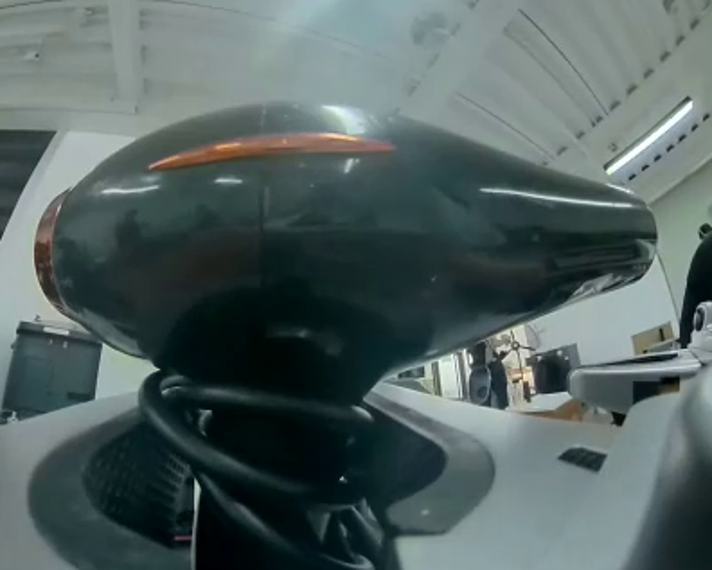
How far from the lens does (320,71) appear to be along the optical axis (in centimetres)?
141.9

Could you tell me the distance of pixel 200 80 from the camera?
1.236 metres

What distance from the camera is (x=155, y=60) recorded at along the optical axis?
3.283 ft

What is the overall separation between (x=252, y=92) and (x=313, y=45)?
51.4cm

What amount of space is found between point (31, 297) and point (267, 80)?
1993 mm

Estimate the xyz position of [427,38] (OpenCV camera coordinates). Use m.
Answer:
(0.424, -1.149, 1.038)

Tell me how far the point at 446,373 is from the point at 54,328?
686.9 centimetres

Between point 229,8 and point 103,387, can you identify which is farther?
point 229,8

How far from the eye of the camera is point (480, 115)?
1.984 meters

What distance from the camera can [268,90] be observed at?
1.459 m

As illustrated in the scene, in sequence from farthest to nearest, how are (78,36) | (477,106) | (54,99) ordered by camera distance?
1. (477,106)
2. (54,99)
3. (78,36)

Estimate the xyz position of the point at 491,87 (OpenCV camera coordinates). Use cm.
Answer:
(112.2, -142.5, 175.3)

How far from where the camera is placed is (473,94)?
1795 mm

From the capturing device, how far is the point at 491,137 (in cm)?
223.4

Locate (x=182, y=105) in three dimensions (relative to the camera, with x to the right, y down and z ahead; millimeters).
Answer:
(-1065, -1177, 1274)

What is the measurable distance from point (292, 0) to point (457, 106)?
55.89 inches

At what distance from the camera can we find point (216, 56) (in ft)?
3.710

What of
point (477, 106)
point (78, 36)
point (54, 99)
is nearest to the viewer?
point (78, 36)

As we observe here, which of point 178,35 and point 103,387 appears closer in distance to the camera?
point 103,387

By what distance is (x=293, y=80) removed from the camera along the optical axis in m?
1.430

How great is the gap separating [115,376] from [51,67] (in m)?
2.027

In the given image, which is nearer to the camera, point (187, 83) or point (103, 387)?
point (103, 387)

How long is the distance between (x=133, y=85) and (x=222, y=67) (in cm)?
57.1
